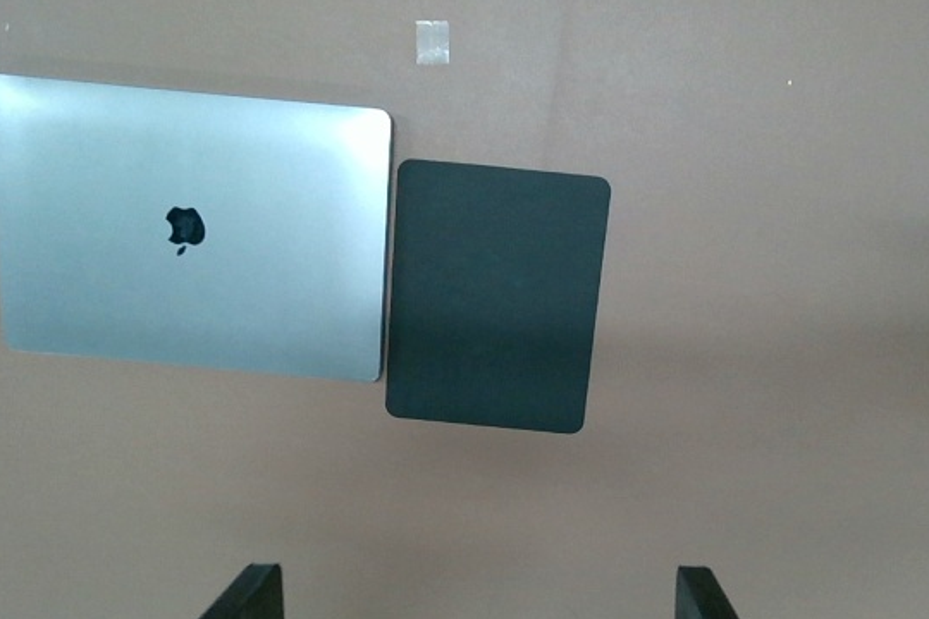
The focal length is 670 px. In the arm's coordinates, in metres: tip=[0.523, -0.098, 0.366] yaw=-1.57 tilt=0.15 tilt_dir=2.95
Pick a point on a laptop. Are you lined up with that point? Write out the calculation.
Laptop: at (179, 227)
Going straight down, the gripper lands at: (523, 298)
Offset right in the image ~ -0.261 m
Offset up in the image ~ 0.061 m
Image right, in the arm's axes = (cos(yaw), sin(yaw)) = (cos(-1.57), sin(-1.57)) = (0.001, -1.000)
Image up, in the arm's axes = (-sin(yaw), cos(yaw)) = (1.000, 0.001)
Move = offset right * image right + offset up * image up = -0.261 * (0.001, -1.000) + 0.061 * (1.000, 0.001) = (0.061, 0.261) m
New position = tip + move = (0.523, -0.098) + (0.061, 0.261) = (0.584, 0.163) m
Length of the move = sqrt(0.061**2 + 0.261**2) = 0.268 m
Lined up (within 0.02 m)? 0.268 >= 0.02, so no
